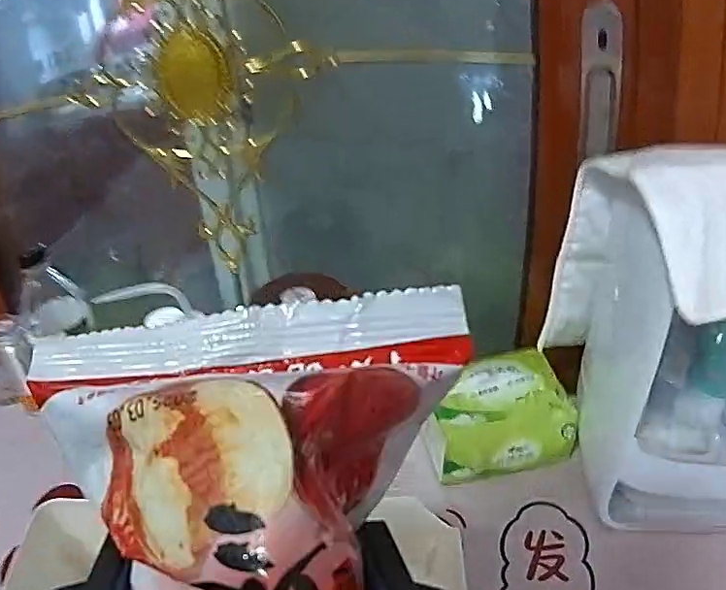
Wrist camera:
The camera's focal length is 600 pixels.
Tell me the depth offset from the spot at pixel (665, 198) to the spot at pixel (606, 33).
Options: 0.16 m | 0.11 m | 0.05 m | 0.08 m
0.11 m
Estimate the real-world distance between the spot at pixel (423, 446) and the spot at pixel (255, 10).
Options: 0.42 m | 0.74 m
0.42 m
Estimate the distance between the camera and the spot at pixel (423, 446).
Options: 1.12 m | 0.55 m
0.55 m
The spot at pixel (175, 286) — depth?
Options: 0.36 m | 0.62 m
0.62 m
How far away from the viewer does the spot at pixel (613, 238) sit?
Options: 0.86 m | 0.43 m
0.43 m
What's the camera's distance to the spot at pixel (577, 487)?
Options: 0.93 m | 0.50 m
0.50 m
What distance is the spot at pixel (255, 10) from the camera at?
Options: 0.46 m | 0.26 m
0.46 m
